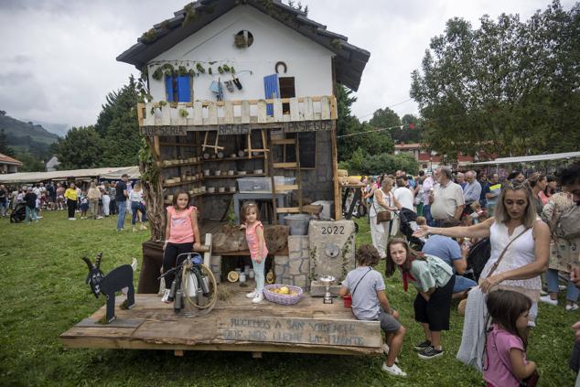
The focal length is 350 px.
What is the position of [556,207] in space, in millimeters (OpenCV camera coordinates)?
(4013, 206, 5332)

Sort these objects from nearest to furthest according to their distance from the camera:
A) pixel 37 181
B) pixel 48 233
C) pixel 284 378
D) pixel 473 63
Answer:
pixel 284 378, pixel 48 233, pixel 473 63, pixel 37 181

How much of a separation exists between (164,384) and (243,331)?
106cm

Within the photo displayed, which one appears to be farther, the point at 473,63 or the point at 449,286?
the point at 473,63

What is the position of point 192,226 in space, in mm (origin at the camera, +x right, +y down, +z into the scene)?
(-1512, 511, 5500)

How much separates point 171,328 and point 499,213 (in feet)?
12.5

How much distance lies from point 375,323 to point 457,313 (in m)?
2.41

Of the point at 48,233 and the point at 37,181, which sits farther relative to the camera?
the point at 37,181

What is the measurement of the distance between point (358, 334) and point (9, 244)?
1210 cm

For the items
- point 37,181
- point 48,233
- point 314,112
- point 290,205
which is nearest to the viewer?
point 314,112

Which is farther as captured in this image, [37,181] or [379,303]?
[37,181]

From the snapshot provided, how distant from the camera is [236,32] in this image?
8.16 metres

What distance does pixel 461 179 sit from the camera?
10.7 meters

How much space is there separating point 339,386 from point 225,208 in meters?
6.01

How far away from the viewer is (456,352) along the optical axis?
14.5 ft

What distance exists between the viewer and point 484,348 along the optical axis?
10.1ft

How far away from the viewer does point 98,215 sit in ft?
58.9

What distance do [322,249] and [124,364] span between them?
3.20 metres

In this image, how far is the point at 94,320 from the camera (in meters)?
4.49

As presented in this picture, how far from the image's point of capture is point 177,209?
217 inches

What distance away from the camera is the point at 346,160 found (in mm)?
35344

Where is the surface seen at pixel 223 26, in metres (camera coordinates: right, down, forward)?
(-1.53, -3.83, 8.16)

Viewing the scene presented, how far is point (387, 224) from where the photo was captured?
8.40m
